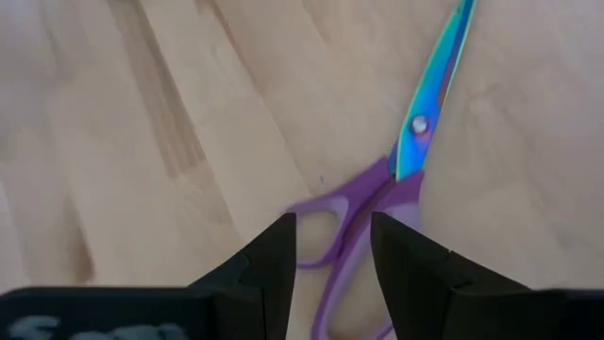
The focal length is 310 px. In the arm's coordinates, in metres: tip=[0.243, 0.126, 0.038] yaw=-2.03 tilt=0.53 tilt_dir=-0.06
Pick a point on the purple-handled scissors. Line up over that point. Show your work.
Purple-handled scissors: at (378, 204)
Where the gripper would land: (346, 220)
Offset right in the image ~ 0.017 m
Offset up in the image ~ 0.008 m
Image right, in the arm's axes = (cos(yaw), sin(yaw)) = (cos(-2.03), sin(-2.03)) = (-0.443, -0.896)
Image up, in the arm's axes = (-sin(yaw), cos(yaw)) = (0.896, -0.443)
Move = offset right * image right + offset up * image up = 0.017 * (-0.443, -0.896) + 0.008 * (0.896, -0.443) = (0.000, -0.019) m
New position = tip + move = (0.243, 0.126) + (0.000, -0.019) = (0.243, 0.107) m
Distance to move = sqrt(0.000**2 + (-0.019)**2) = 0.019 m
Lined up before moving (within 0.02 m)? 0.019 < 0.02, so yes
